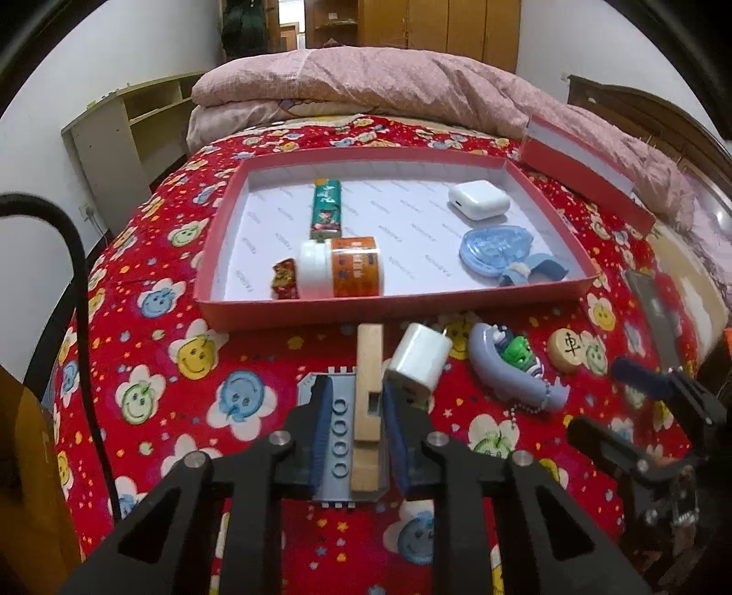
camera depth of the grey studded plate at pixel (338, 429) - 11.8 centimeters
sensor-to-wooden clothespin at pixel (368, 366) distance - 12.4 centimeters
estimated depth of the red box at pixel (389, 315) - 15.5 centimeters
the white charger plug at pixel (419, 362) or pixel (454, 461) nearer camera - pixel (454, 461)
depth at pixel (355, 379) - 13.2 centimeters
